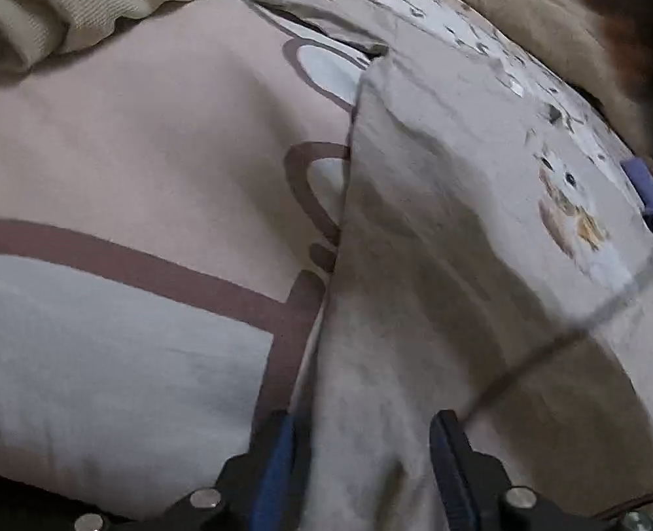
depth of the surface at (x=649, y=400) about 259 millimeters
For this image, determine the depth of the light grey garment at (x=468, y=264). about 211 millimeters
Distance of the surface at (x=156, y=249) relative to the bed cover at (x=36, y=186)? about 52 millimeters
